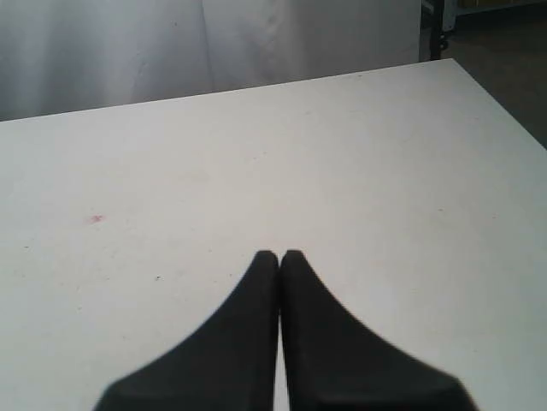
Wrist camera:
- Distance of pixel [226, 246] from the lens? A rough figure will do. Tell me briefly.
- I'd estimate 15 in.
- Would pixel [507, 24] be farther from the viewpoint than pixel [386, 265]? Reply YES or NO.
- YES
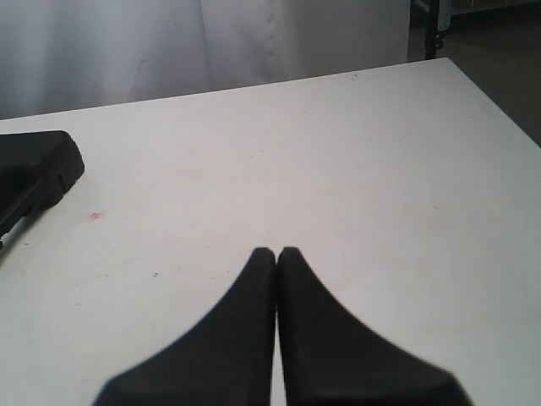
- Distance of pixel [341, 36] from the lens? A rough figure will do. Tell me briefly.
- I'd estimate 30 in.
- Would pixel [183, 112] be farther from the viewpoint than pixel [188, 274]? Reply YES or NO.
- YES
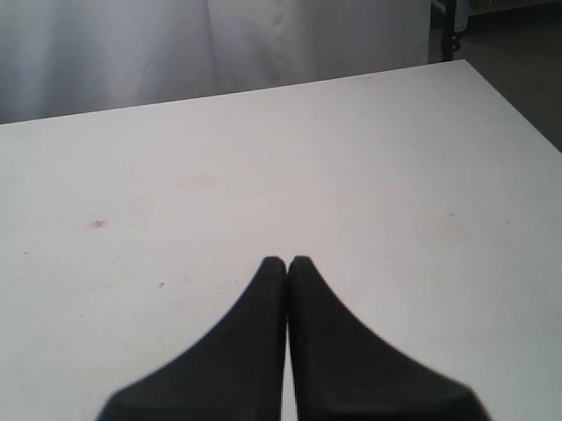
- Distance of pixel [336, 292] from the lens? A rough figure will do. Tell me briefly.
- I'd estimate 13 in.
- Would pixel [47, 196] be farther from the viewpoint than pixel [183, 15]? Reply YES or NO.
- NO
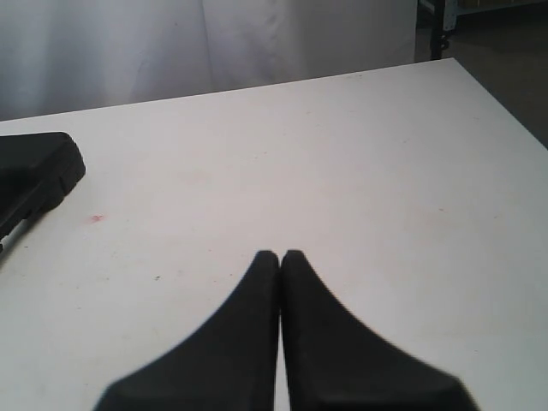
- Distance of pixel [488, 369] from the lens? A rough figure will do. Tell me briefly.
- I'd estimate 11 in.
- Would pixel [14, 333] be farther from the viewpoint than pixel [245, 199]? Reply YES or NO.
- NO
